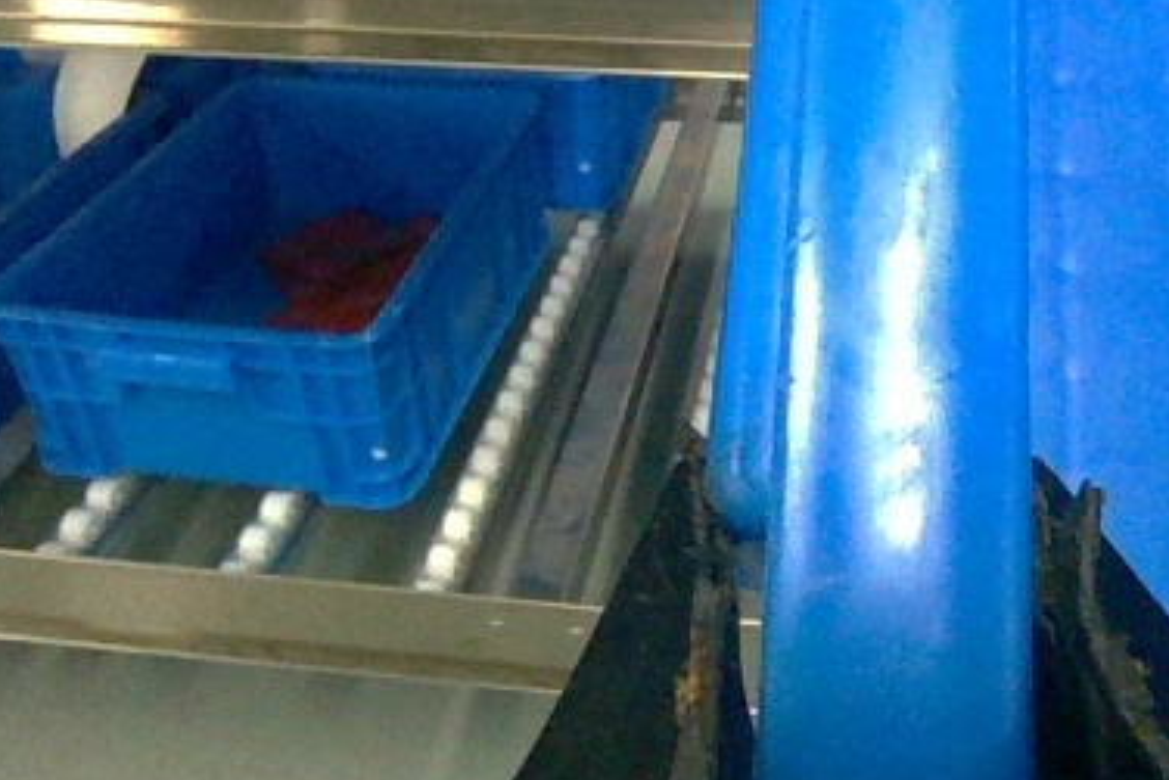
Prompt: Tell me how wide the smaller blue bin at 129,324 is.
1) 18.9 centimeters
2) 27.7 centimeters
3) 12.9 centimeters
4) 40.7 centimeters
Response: 4

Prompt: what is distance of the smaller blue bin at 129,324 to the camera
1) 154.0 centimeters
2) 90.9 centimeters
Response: 2

